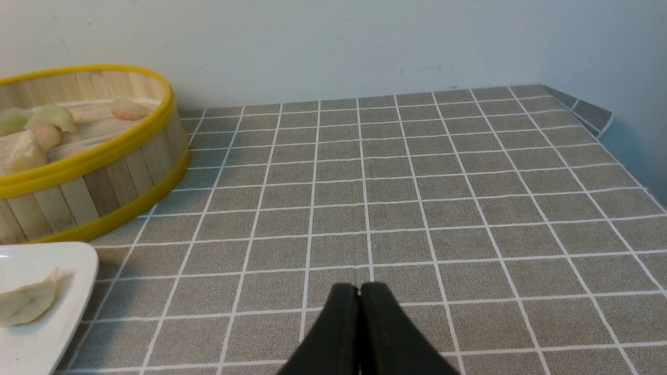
<question>How far is the plate seen at <78, 265> from where the picture was taken in centimetres? Answer in a sentence.</question>
<answer>The distance between the camera and the plate seen at <78, 265> comes out to 33.6 cm.</answer>
<question>How far is the steamer basket seen at <105, 172> from where the picture was taken in centimetres? Answer in a sentence.</question>
<answer>The distance between the camera and the steamer basket seen at <105, 172> comes out to 38.1 cm.</answer>
<question>How far is the point at <285, 272> from where the picture was taken in centimetres? Answer in a sentence.</question>
<answer>The distance between the camera and the point at <285, 272> comes out to 34.8 cm.</answer>
<question>How far is the point at <403, 352> from where the picture was taken in centimetres? Answer in a sentence.</question>
<answer>The distance between the camera and the point at <403, 352> comes out to 8.2 cm.</answer>
<question>How far is the point at <306, 342> from where the picture was taken in centimetres? Answer in a sentence.</question>
<answer>The distance between the camera and the point at <306, 342> comes out to 8.7 cm.</answer>
